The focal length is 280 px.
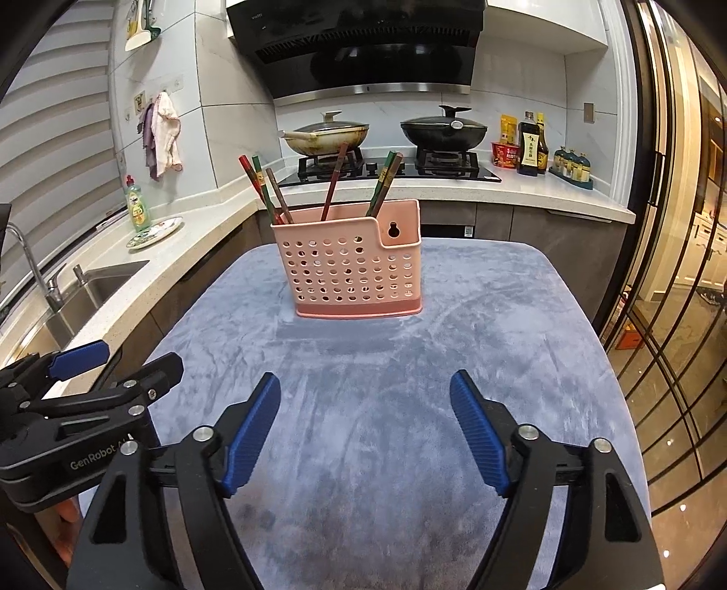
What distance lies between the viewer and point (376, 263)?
1.127 ft

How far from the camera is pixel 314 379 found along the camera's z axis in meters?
0.314

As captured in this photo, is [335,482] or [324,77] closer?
[335,482]

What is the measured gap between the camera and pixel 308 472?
0.732 feet

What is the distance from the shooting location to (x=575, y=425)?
213 mm

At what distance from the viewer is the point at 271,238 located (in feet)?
2.901

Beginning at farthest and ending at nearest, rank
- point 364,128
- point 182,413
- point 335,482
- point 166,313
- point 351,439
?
point 364,128
point 166,313
point 182,413
point 351,439
point 335,482

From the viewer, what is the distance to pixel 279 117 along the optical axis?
110.3cm

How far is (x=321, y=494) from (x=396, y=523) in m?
0.070

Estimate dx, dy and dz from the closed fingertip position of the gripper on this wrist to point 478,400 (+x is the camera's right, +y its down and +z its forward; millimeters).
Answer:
(40, -2, -37)

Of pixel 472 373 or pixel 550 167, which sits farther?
pixel 550 167

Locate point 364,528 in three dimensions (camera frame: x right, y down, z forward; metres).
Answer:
(-0.001, 0.183, 0.177)

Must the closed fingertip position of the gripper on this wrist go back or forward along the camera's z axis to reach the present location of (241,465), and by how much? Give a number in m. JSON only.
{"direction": "back", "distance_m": 0.062}

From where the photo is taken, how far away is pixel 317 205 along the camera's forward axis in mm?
797

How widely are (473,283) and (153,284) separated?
0.577 metres

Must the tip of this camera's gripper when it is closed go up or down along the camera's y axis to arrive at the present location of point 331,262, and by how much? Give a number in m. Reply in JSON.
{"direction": "up", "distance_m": 0.090}

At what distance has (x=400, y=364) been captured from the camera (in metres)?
0.318

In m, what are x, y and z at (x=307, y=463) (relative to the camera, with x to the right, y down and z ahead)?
(-0.055, 0.149, 0.231)

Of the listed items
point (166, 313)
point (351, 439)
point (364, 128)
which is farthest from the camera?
point (364, 128)

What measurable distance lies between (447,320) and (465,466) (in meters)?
0.202

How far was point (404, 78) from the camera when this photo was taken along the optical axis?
0.885 metres

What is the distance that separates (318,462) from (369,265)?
0.232 m

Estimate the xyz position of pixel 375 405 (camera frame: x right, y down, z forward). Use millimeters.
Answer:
(10, 104, 278)

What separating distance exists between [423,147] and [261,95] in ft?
2.522

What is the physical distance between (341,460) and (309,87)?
133.1cm

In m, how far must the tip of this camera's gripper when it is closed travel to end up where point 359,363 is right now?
0.200

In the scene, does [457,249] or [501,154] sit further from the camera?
[501,154]
